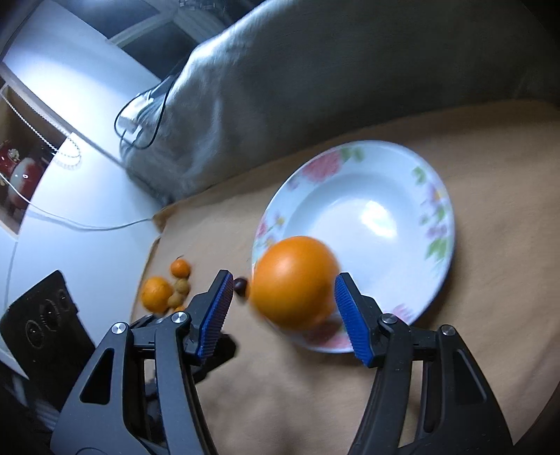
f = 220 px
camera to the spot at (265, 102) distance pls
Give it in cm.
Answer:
20.8
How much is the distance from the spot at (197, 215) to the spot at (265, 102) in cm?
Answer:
28.4
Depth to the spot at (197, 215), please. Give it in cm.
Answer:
41.7
